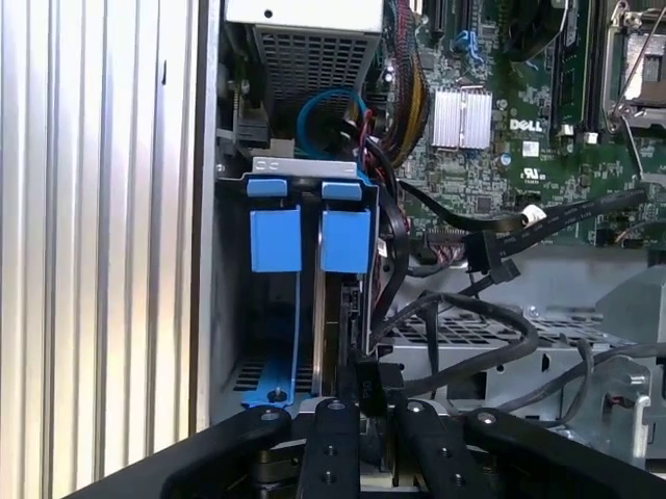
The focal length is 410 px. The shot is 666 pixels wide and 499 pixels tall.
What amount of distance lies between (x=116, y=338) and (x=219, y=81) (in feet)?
0.80

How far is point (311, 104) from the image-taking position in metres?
0.23

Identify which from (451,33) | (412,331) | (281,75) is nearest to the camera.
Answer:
(281,75)

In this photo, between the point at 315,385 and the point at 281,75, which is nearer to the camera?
the point at 315,385

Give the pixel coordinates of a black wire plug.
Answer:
(366, 375)

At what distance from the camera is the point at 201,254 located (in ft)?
0.53

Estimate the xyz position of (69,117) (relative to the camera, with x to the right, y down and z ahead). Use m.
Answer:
(-0.202, -0.104, 0.310)

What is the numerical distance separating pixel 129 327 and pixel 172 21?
241mm

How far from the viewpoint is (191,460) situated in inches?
3.55

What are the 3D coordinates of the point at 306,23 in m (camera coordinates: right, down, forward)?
(-0.011, -0.091, 0.160)

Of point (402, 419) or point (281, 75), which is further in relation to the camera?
point (281, 75)

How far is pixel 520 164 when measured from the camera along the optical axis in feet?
1.04

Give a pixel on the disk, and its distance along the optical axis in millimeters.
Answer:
(343, 236), 175 millimeters

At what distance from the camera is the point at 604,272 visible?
0.34 m

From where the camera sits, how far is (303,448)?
0.350 feet

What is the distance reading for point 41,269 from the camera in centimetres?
31.3

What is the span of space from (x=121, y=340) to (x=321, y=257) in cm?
22.7

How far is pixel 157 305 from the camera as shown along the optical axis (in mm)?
322

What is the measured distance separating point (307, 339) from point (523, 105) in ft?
0.81
